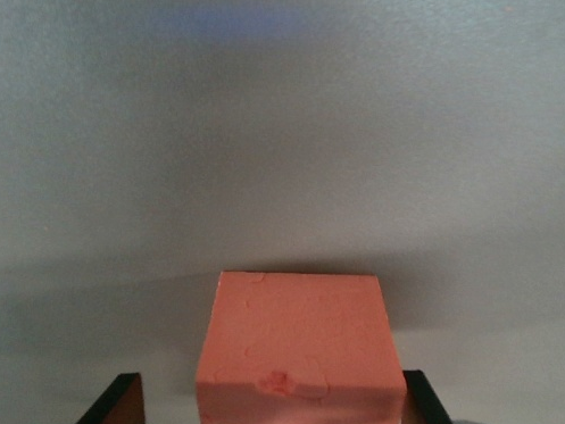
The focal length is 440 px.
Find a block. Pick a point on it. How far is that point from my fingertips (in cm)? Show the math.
Where the fingertips would meet: pixel (272, 380), depth ≈ 16.4 cm
Block: pixel (300, 383), depth ≈ 12.6 cm
Ahead = object depth - fingertip depth = 12.6 - 16.4 = -3.8 cm
Right of the fingertips ≈ 1.0 cm
Down from the fingertips ≈ -1.3 cm
Distance = sqrt(ahead^2 + right^2 + down^2) = sqrt((-3.8)^2 + 1.0^2 + (-1.3)^2) = 4.1 cm
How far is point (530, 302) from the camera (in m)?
0.182
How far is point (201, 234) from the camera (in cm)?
17.0
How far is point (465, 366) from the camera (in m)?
0.198
